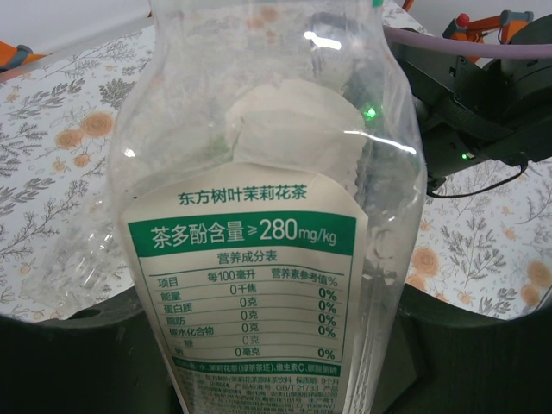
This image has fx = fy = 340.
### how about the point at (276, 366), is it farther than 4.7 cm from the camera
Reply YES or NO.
YES

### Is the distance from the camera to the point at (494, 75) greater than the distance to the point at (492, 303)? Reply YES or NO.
NO

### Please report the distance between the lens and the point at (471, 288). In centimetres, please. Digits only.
45.8

